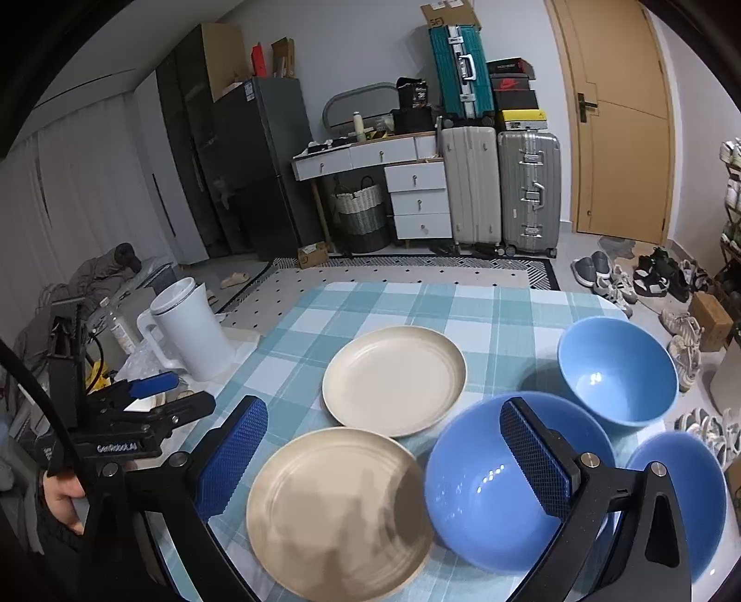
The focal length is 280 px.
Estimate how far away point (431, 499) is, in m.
0.22
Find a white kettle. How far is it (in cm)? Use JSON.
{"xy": [181, 312], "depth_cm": 57.3}
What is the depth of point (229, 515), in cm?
29.2
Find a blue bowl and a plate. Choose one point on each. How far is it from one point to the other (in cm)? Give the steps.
Blue bowl: pixel (487, 515), depth ≈ 25.1 cm
Plate: pixel (394, 381), depth ≈ 45.3 cm
Difference in the image plane ≈ 15.8 cm
Depth difference = 45.3 − 25.1 = 20.2 cm
Distance = √(difference in the image plane² + depth difference²) = √(15.8² + 20.2²) = 25.6 cm
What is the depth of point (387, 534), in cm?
25.5
